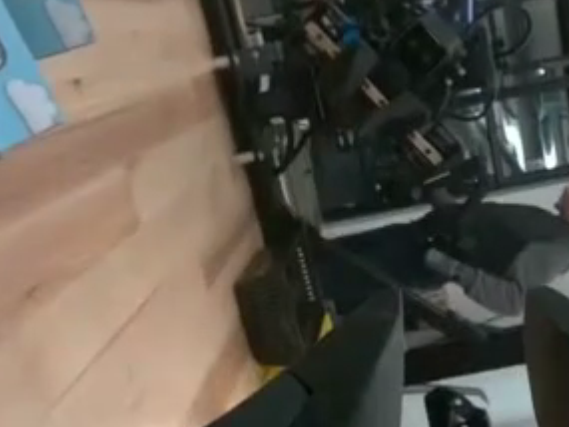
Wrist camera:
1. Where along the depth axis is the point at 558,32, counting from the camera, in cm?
approximately 313.6 centimetres
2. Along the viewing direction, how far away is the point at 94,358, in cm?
approximately 36.9 centimetres
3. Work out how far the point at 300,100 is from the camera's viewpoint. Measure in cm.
approximately 74.5 centimetres
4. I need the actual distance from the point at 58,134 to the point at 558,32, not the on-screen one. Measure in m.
approximately 3.277 metres
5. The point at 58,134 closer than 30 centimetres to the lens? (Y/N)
N
